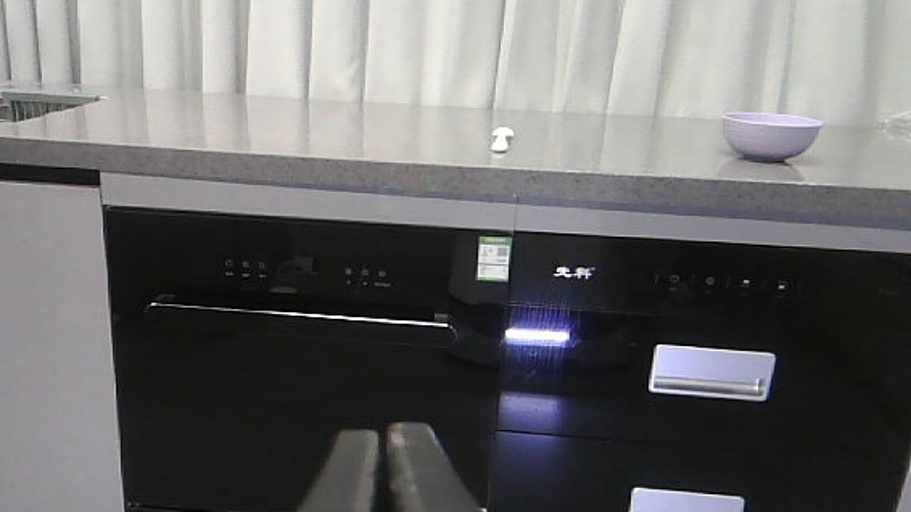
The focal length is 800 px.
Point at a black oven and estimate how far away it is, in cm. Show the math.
Position in the image: (272, 334)
Endpoints: (118, 385), (496, 408)
Span in the image = sqrt((496 - 118)**2 + (408 - 385)**2) = 379 px
Real span ~ 57.1 cm
Depth = focal length * real span / span in the image = 800 * 57.1 / 379 = 120.5 cm
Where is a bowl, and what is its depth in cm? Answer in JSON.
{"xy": [758, 136], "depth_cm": 112.2}
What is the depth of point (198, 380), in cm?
121.5
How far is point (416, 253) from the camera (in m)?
1.122
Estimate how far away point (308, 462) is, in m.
1.248
